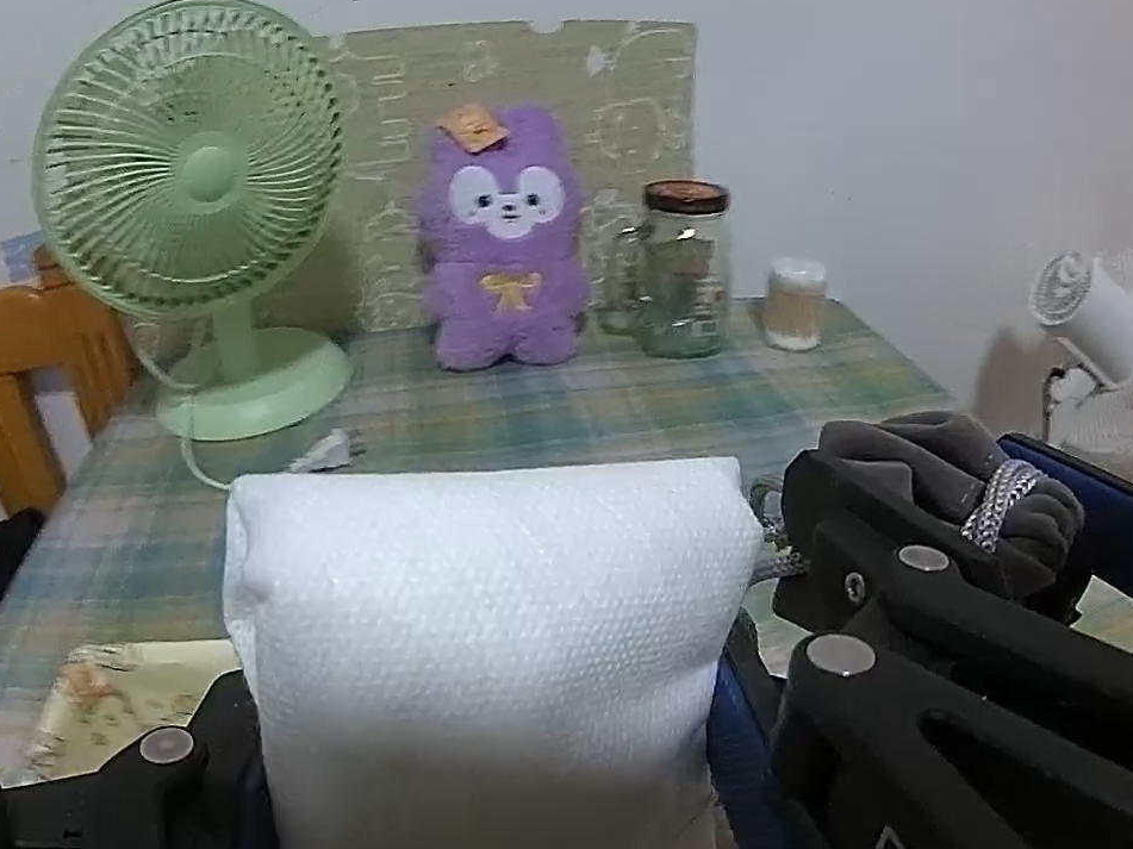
> To reach where the white cloth seen at (477, 666) sits, must the purple plush toy move closer to the camera or farther from the camera?
Closer
> To reach where the green desk fan sits, must the white cloth seen at (477, 666) move closer to the camera or farther from the camera?
Farther
> The green desk fan doesn't move. Which way, right or left, does the purple plush toy need to travel in the image to reach it?
Left
> The green desk fan is where the white cloth seen at (477, 666) has to end up. Which way does it move, left or right?
Left
